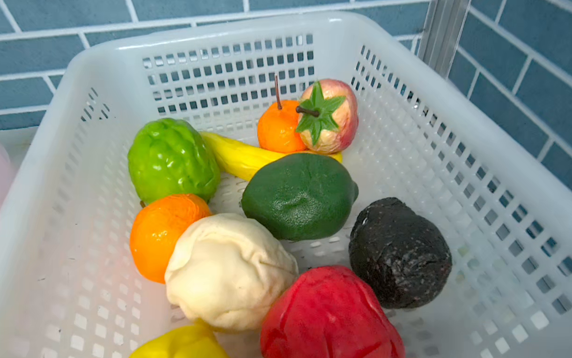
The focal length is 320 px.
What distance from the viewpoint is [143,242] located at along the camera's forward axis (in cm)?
20.1

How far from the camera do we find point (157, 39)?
0.302 metres

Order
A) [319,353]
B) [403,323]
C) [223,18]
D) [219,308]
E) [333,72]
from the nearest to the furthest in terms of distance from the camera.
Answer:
1. [319,353]
2. [219,308]
3. [403,323]
4. [333,72]
5. [223,18]

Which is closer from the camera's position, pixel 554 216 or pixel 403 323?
pixel 554 216

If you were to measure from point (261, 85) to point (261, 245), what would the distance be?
0.664 ft

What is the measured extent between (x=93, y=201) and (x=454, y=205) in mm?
237

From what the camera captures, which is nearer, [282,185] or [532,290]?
[532,290]

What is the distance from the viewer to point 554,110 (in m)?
0.285

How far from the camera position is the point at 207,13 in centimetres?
38.2

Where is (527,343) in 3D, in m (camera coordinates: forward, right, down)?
(0.156, 0.126, 0.080)

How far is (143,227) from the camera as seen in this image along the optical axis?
0.204m

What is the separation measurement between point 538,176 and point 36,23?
0.475 metres

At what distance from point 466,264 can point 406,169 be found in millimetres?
82

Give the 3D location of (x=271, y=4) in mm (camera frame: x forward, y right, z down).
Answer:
(385, -16, -187)

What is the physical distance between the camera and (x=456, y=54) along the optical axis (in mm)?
418

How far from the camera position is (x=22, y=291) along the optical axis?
0.445 feet

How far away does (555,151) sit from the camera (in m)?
0.285

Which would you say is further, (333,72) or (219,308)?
(333,72)

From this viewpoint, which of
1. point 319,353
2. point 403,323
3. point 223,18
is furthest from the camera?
point 223,18

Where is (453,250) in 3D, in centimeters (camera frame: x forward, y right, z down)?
(20.5, 11.1, 4.5)

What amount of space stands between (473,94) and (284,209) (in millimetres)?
311

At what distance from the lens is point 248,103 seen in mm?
343

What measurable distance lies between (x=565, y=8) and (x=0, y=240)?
1.364 ft
